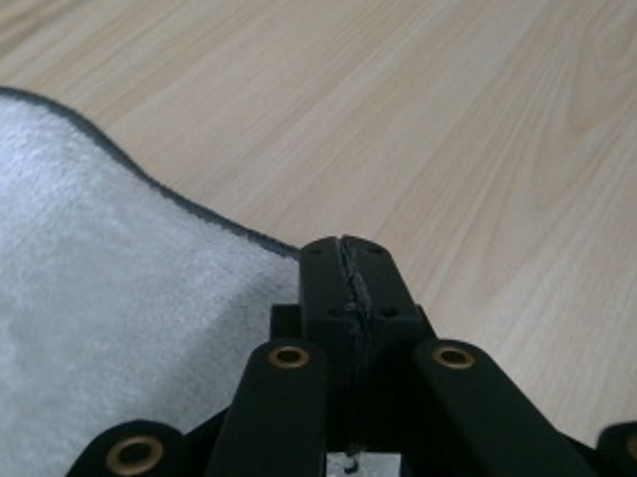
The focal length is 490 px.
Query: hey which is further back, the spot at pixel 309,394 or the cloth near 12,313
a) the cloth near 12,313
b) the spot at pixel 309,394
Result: a
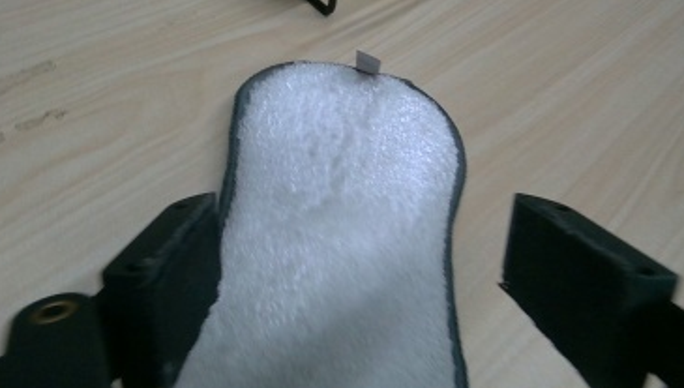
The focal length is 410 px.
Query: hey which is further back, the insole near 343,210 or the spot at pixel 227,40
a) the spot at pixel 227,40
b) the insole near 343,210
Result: a
